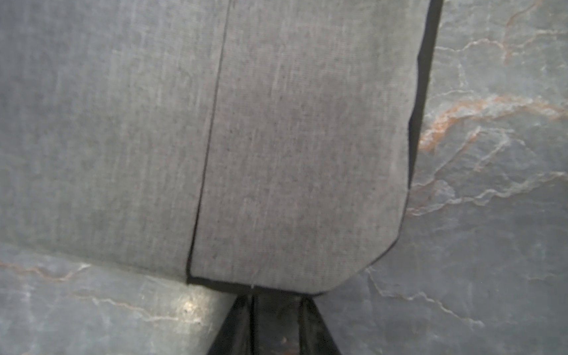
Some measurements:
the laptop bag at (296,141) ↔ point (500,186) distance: 10 centimetres
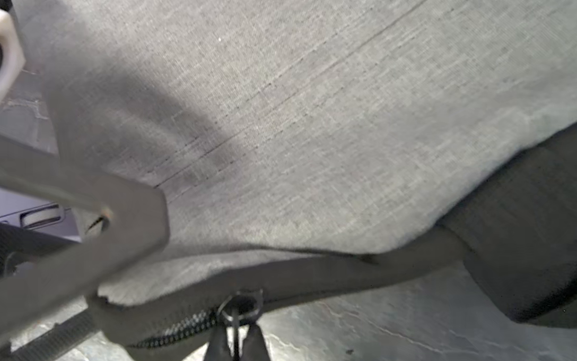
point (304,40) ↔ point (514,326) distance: 14 centimetres
